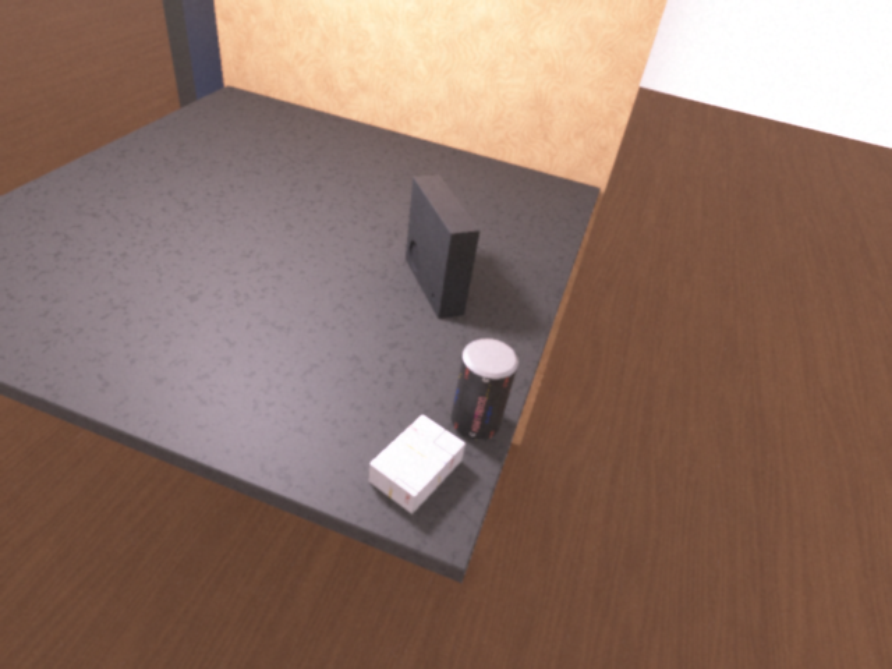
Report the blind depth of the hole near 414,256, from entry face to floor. About 0.5cm
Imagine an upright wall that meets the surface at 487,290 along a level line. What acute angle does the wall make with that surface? About 90°
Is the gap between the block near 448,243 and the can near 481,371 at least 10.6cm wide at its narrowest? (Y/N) Y
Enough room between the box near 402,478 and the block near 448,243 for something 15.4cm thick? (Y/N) Y
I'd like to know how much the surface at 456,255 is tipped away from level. About 90°
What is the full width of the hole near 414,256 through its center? About 5.2cm
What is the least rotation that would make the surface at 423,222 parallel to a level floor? About 90°
